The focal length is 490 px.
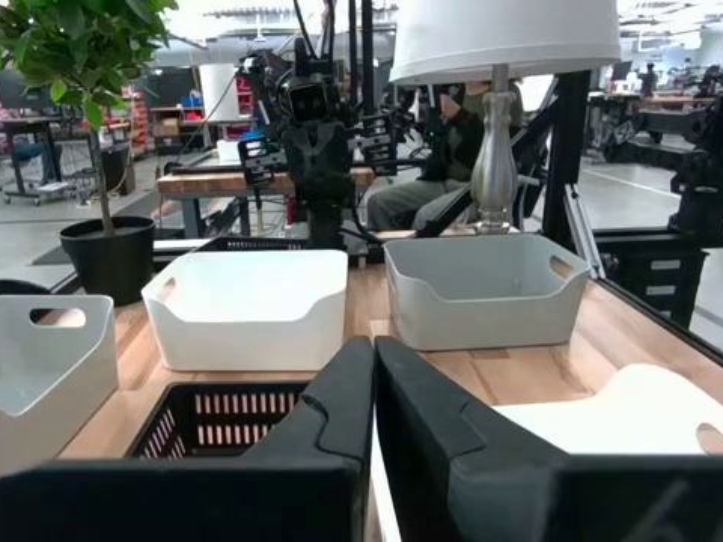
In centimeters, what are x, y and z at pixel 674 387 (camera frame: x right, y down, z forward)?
(19.1, 7.1, 30.6)

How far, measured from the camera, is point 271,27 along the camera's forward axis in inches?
181.67

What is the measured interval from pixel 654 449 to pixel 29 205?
6.44 metres

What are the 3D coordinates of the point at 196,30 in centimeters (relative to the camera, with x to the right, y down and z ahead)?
(-157.9, -229.8, 456.7)

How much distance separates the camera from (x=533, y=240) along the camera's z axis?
0.60 meters

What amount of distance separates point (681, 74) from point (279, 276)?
5.63m

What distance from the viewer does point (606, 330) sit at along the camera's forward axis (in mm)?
547

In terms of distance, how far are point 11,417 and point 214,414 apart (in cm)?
13.7

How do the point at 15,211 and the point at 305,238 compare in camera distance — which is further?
the point at 15,211

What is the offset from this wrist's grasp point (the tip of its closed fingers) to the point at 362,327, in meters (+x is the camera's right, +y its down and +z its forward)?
(-0.003, 0.046, 0.459)

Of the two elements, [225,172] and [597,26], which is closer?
[597,26]

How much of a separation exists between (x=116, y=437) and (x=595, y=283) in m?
0.61

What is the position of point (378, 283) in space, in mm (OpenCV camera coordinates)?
(24, 18, 701)

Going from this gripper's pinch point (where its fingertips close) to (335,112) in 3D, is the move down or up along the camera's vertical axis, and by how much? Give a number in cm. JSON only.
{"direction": "up", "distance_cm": 21.9}

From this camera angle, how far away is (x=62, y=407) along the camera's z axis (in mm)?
355

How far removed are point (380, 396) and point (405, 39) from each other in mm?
558

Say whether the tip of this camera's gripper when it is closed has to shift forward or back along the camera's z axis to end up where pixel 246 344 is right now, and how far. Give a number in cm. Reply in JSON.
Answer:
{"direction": "forward", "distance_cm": 34.9}

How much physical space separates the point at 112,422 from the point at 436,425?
1.349ft

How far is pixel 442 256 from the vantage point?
596 mm

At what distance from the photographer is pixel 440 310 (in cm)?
48.4

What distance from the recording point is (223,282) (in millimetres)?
573

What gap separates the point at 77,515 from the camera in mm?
33

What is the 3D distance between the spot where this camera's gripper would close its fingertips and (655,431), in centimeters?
28.1

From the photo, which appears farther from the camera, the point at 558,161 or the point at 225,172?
the point at 225,172

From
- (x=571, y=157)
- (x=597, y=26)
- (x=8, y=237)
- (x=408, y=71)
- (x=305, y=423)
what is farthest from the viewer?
(x=8, y=237)

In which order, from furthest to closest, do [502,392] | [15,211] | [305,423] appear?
[15,211] → [502,392] → [305,423]

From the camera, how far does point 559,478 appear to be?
38 millimetres
